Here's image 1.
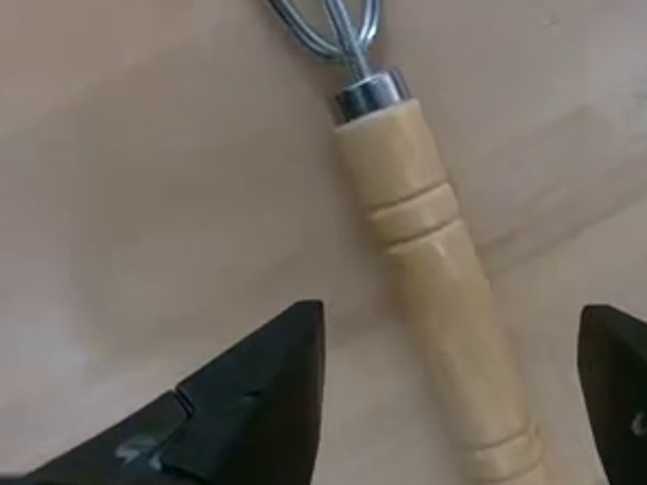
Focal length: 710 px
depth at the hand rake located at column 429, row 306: 5.5 inches
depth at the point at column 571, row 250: 5.9 inches
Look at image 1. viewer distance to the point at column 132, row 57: 5.6 inches
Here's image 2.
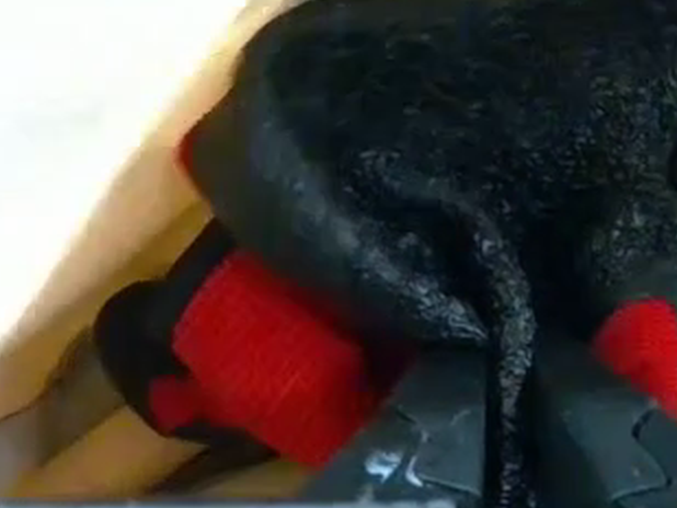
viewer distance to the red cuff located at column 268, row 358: 3.9 inches
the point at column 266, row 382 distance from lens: 3.9 inches
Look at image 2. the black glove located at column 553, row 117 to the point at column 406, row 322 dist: 1.4 inches
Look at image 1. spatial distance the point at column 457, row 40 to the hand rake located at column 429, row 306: 2.2 inches
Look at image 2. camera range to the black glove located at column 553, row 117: 3.7 inches
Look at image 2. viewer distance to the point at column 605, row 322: 3.7 inches
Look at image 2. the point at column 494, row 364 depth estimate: 3.4 inches
